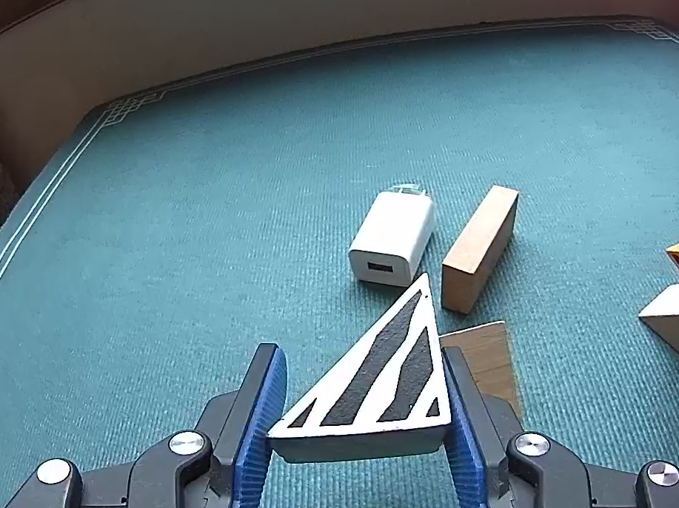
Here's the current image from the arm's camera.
To fit around the white charger plug, the fingers should spread 0.03 m.
The white charger plug at (x=390, y=242) lies at a distance from the long wooden block at (x=485, y=343) of about 0.07 m.
